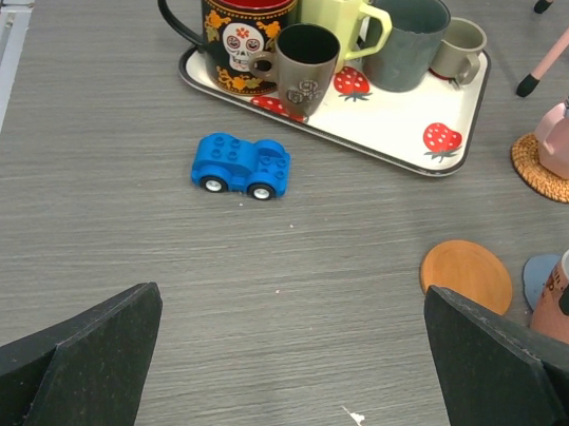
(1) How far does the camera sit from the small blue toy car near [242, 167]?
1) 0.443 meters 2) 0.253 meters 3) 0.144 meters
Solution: 1
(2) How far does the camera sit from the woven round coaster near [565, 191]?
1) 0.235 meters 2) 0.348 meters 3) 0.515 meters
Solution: 3
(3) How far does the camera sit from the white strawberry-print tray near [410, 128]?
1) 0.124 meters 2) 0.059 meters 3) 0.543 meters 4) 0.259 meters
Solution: 3
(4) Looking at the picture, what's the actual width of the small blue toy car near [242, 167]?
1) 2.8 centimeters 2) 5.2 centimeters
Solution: 2
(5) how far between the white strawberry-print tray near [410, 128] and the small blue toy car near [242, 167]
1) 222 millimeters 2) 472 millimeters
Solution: 1
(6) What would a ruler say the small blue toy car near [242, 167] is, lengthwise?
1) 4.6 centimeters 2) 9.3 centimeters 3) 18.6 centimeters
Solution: 2
